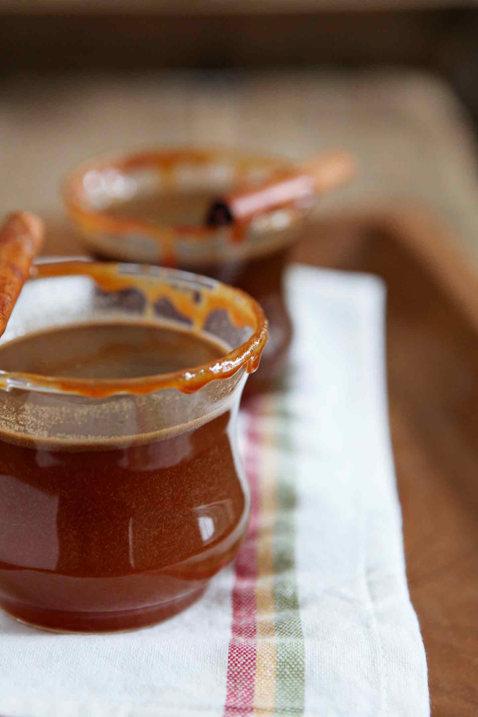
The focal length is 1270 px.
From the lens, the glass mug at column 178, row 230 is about 37.8 centimetres away.
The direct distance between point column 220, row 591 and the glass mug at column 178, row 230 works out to 11.4 centimetres.
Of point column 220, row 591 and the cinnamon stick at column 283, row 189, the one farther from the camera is the cinnamon stick at column 283, row 189.
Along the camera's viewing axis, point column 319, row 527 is 33.9 centimetres out.
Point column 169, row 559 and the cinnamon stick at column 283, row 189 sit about 14.5 centimetres from each other.
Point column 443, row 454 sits 37.8 centimetres from the camera.
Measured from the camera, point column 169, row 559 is 29.7 centimetres away.
